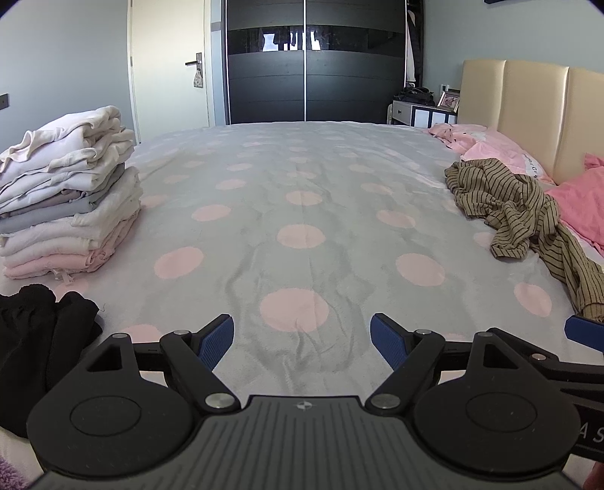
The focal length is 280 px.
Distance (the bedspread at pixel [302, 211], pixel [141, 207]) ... 0.334 m
